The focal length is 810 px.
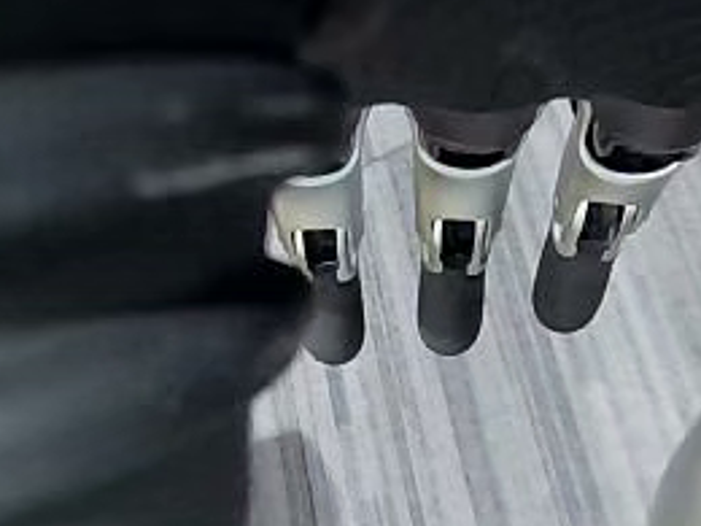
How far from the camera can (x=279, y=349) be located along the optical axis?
6.3 centimetres

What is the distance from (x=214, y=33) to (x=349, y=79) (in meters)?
0.02

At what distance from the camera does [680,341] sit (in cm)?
60.3

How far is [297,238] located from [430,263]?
1.17 inches

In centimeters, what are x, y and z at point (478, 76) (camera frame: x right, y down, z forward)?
(1.2, -1.7, 8.1)

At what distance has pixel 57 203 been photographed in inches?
1.92

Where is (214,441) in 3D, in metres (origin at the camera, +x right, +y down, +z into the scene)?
(-0.010, 0.013, 0.059)

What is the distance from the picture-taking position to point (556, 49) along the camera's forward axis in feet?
0.26

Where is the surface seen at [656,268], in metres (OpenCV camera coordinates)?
(0.240, 0.005, 0.637)

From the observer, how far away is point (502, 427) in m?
0.64

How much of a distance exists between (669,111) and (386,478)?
60.7 cm

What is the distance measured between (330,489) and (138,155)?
67.4 centimetres

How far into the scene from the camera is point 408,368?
0.71m

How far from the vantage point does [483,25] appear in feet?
0.24

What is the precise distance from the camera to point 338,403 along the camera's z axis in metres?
0.73

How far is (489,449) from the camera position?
2.100 feet
